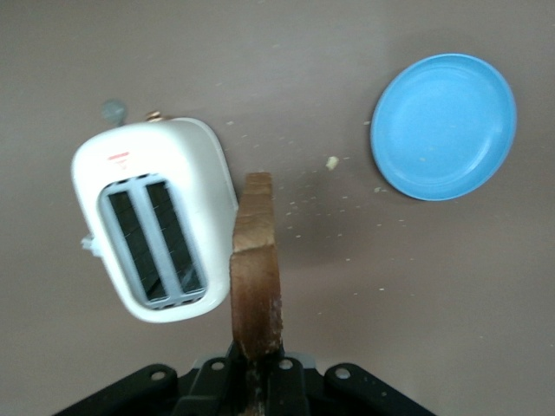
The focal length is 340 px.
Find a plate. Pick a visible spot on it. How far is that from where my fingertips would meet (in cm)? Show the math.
Where the fingertips would meet: at (259, 338), depth ~ 16.4 cm
Plate: at (444, 120), depth ~ 47.4 cm
Forward = object depth - fingertip depth = 47.4 - 16.4 = 31.0 cm
Right of the fingertips ~ 24.3 cm
Down from the fingertips ~ -19.1 cm
Total distance = sqrt(forward**2 + right**2 + down**2) = sqrt(31.0**2 + 24.3**2 + (-19.1)**2) = 43.8 cm
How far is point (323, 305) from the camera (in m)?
0.561
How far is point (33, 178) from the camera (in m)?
0.500
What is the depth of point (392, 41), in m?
0.455
